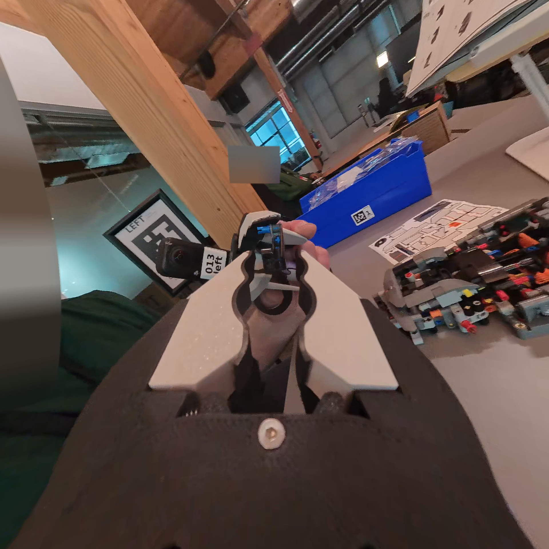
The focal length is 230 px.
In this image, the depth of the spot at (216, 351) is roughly 72 millimeters.
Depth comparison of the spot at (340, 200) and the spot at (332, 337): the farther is the spot at (340, 200).
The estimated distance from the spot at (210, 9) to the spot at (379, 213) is 4816 millimeters.
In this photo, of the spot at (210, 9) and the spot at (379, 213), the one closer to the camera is the spot at (379, 213).
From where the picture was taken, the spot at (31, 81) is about 1763 millimeters away.
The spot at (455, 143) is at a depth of 587 millimeters.
